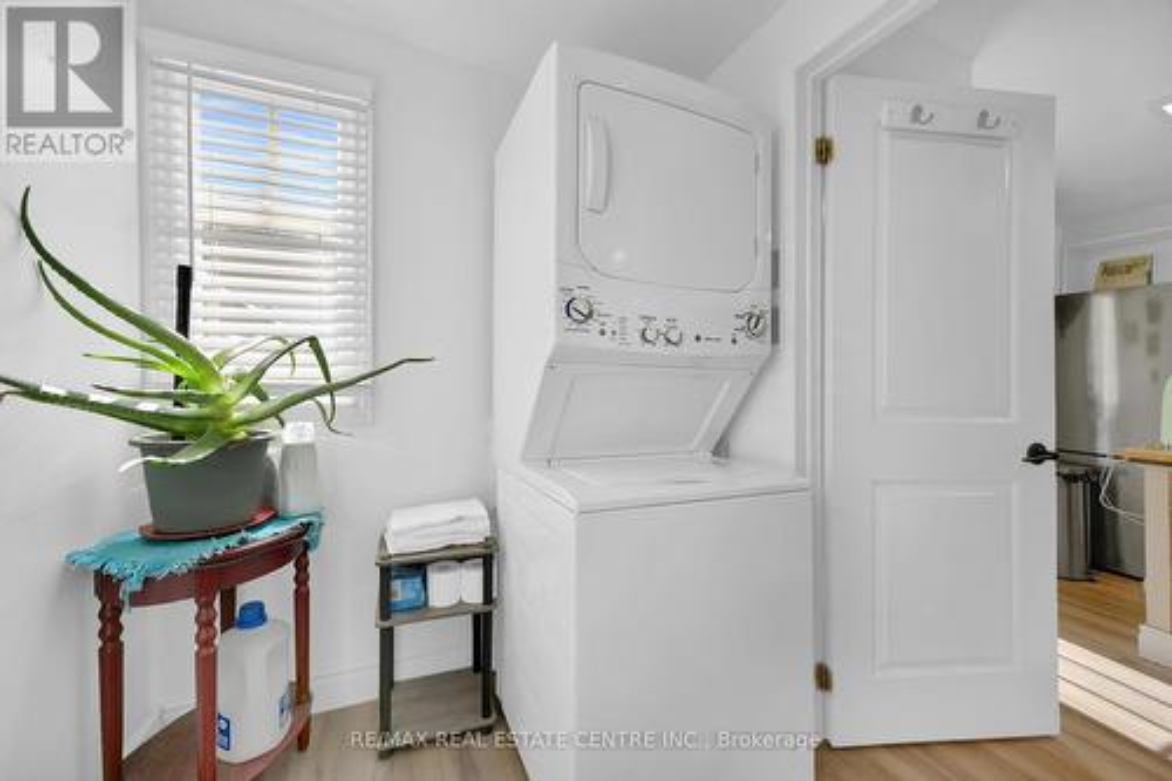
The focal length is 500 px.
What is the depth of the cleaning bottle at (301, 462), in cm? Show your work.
Endpoints: (299, 421), (299, 514)
True size ≈ 28.2 cm
Size in pixels = 514 - 421 = 93 px
Depth = focal length · true size / size in pixels = 500 · 28.2 / 93 = 151.6 cm
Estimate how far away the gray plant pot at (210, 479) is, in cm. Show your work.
Endpoints: (130, 440), (272, 440)
True size ≈ 35.3 cm
Size in pixels = 272 - 130 = 142 px
Depth = focal length · true size / size in pixels = 500 · 35.3 / 142 = 124.3 cm
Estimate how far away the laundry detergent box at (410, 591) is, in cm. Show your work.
Endpoints: (408, 566), (408, 611)
True size ≈ 15.1 cm
Size in pixels = 611 - 566 = 45 px
Depth = focal length · true size / size in pixels = 500 · 15.1 / 45 = 167.8 cm
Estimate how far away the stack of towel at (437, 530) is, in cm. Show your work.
Endpoints: (383, 534), (490, 518)
True size ≈ 36.9 cm
Size in pixels = √((490 - 383)² + (534 - 518)²) = 108 px
Depth = focal length · true size / size in pixels = 500 · 36.9 / 108 = 170.8 cm
